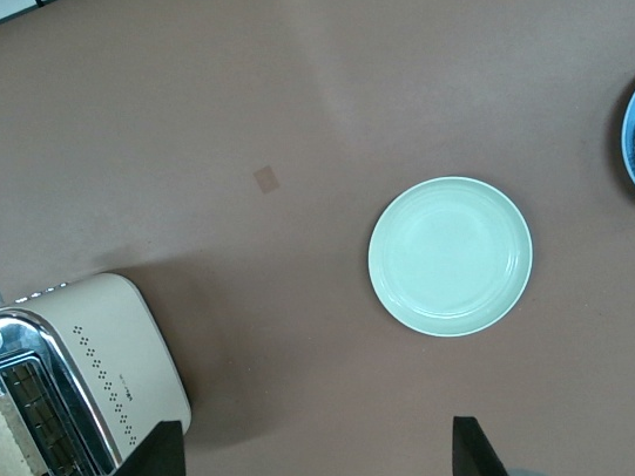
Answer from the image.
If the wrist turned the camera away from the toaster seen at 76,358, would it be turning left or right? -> right
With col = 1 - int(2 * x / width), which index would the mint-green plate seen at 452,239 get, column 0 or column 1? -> column 0
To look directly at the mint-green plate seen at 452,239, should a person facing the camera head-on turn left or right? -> left
